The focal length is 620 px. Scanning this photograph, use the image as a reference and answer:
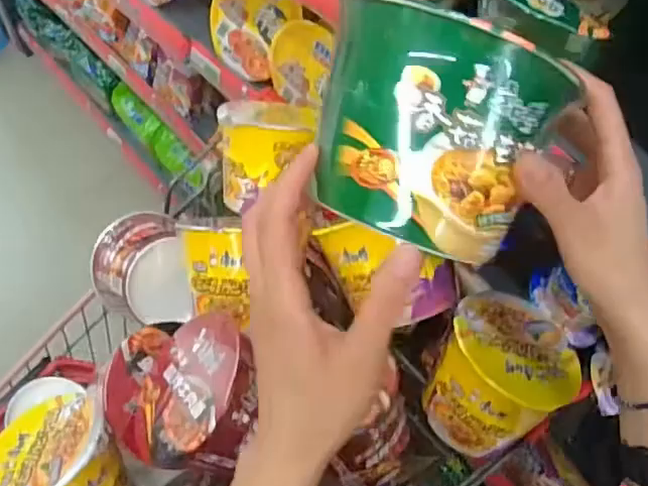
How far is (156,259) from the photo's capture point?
2.203 ft

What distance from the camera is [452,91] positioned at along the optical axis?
0.26 meters

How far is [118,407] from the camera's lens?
500mm

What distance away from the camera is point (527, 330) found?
0.55 m

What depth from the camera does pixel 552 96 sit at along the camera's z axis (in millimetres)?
271

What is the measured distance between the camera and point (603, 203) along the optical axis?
298 millimetres

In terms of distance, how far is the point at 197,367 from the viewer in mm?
473

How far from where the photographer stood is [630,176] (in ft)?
0.97

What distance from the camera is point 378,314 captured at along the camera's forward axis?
285 millimetres
